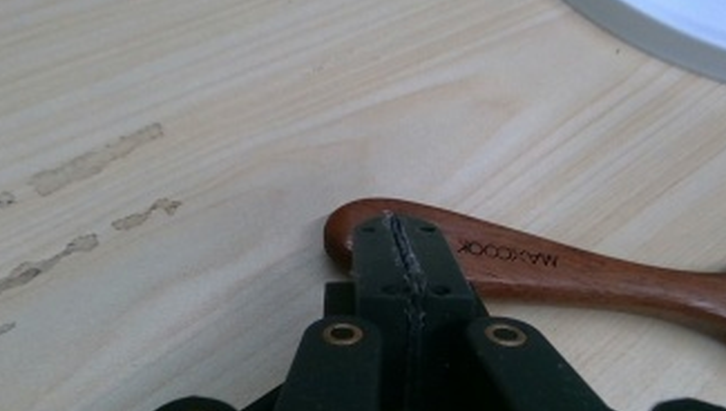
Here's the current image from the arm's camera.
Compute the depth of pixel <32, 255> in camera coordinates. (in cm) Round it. Approx. 12 cm.
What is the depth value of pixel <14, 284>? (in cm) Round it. Approx. 12 cm.
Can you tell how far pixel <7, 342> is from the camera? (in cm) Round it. Approx. 11 cm.
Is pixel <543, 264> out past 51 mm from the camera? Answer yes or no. Yes.
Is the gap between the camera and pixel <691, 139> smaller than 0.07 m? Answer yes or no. No.
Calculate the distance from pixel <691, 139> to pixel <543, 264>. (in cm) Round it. Approx. 9 cm.
